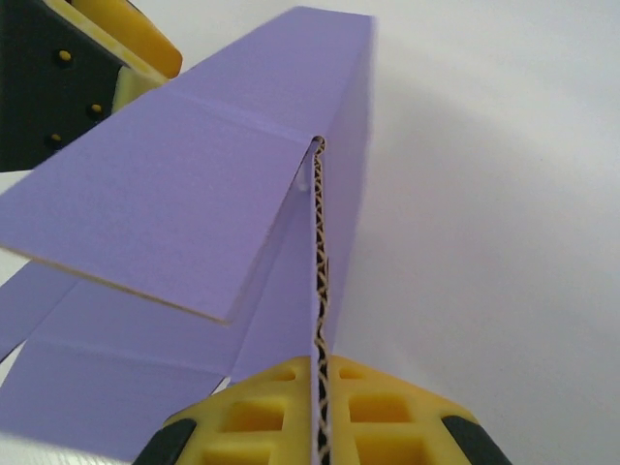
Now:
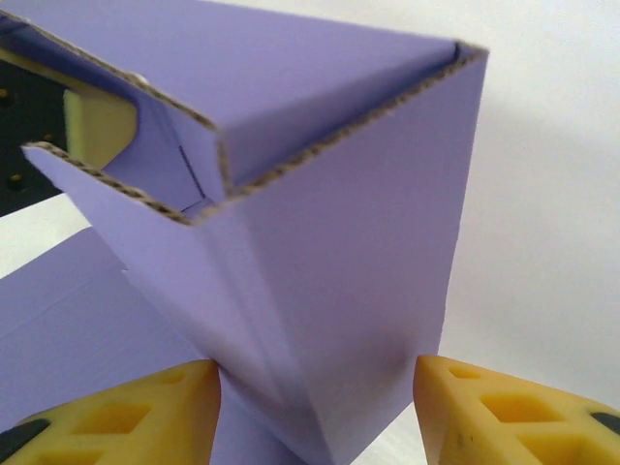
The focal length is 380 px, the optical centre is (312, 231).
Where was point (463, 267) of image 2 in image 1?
[454, 280]
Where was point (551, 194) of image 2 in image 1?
[558, 225]
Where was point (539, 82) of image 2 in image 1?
[555, 129]
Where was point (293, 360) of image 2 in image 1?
moved
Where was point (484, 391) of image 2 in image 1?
on the gripper
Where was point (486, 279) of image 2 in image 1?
[477, 295]
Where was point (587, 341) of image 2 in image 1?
[586, 377]
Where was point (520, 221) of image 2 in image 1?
[521, 246]
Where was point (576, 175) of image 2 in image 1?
[587, 212]
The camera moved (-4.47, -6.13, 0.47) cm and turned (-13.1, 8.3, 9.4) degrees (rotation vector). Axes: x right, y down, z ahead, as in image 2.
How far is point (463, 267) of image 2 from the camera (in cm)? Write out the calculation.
In image 1: (454, 280)
Lens distortion: small
Corrected for the turn = (454, 280) rotated by (13.1, -8.3, -9.4) degrees = (393, 174)
Disparity in y = 174 - 267 = -93 px
Pixels from centre = 174 - 231 = -57 px
Depth = (focal length × move down - pixels from centre × move ahead) / disparity = (380 × (-6.13) - (-57) × 0.47) / (-93) = (-2329.4 - (-26.79)) / (-93) = -2302.61 / (-93) = 24.8 cm
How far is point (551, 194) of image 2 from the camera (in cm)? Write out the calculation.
In image 1: (558, 225)
Lens distortion: small
Corrected for the turn = (558, 225) rotated by (13.1, -8.3, -9.4) degrees = (483, 106)
Disparity in y = 106 - 194 = -88 px
Pixels from centre = 106 - 231 = -125 px
Depth = (focal length × move down - pixels from centre × move ahead) / disparity = (380 × (-6.13) - (-125) × 0.47) / (-88) = (-2329.4 - (-58.75)) / (-88) = -2270.65 / (-88) = 25.8 cm
